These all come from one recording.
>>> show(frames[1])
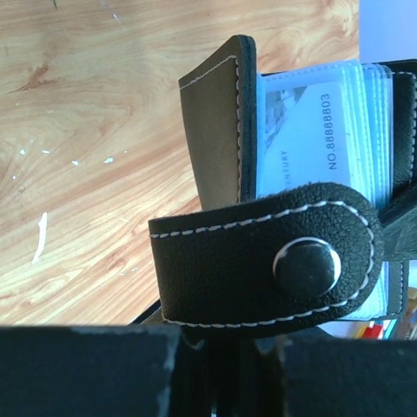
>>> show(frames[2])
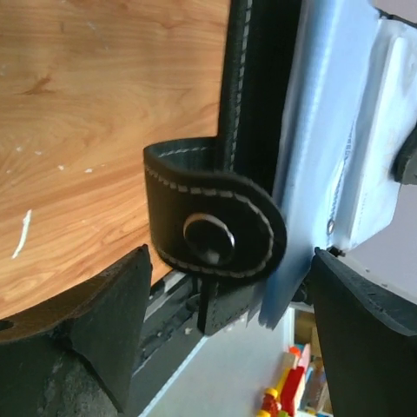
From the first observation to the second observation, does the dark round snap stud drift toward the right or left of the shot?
Left
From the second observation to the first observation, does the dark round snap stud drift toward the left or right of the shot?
Right
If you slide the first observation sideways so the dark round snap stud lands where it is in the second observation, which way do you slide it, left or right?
Left
